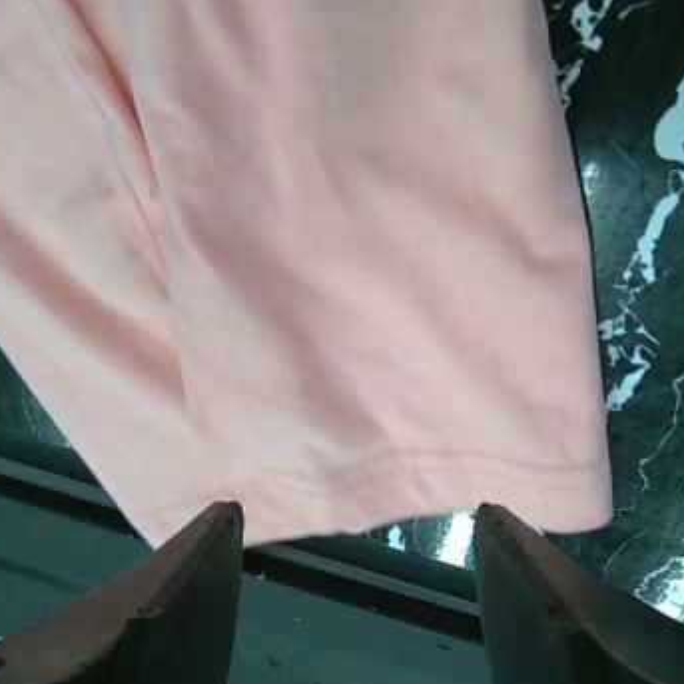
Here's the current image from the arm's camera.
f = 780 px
Exercise: find the lateral displacement from the fingertips to the cloth at (244, 182).
Answer:
Left 3.3 cm
After a 20 cm push forward along its pointing axis, is the end effector still shy of the cloth at (244, 182)? Answer yes or no.
Answer:
No
